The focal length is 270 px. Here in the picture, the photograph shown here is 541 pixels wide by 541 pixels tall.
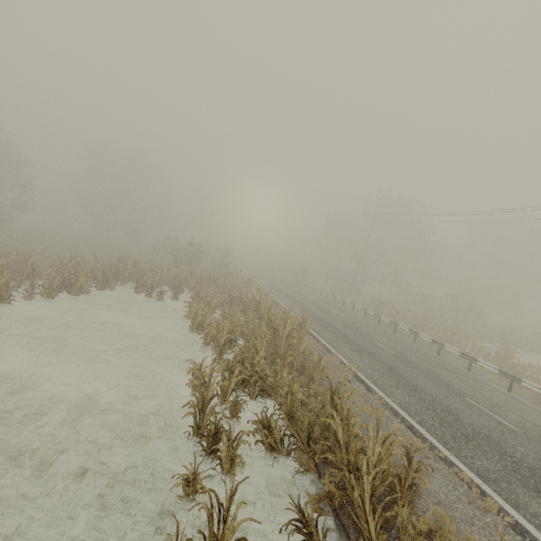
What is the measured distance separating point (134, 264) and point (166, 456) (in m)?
17.7

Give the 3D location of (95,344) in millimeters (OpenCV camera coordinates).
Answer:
(-7119, 3016, 11031)

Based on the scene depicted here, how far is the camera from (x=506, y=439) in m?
7.88

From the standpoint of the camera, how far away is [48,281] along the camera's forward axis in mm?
13406

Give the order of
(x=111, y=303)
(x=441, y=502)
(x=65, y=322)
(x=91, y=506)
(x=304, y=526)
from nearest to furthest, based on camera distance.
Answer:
(x=304, y=526)
(x=91, y=506)
(x=441, y=502)
(x=65, y=322)
(x=111, y=303)

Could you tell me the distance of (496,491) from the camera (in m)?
5.88

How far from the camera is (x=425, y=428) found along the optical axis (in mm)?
7805

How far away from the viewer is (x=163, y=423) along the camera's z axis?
7.33 m

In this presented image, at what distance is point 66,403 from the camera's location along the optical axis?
734 centimetres

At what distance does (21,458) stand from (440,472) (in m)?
9.18

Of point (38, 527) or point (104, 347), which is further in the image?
point (104, 347)

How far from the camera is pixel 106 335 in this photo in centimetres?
1211

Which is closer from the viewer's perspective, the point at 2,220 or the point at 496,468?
the point at 496,468

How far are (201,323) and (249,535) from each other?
9228 mm

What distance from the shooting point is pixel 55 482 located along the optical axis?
5.18 metres

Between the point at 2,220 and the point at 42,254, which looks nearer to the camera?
the point at 42,254

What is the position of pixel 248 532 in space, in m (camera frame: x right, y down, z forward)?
(-0.41, 4.81, 4.97)

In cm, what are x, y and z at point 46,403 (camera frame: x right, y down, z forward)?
(-596, 354, 719)

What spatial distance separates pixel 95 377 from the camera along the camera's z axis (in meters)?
8.77

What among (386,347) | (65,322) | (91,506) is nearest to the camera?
(91,506)
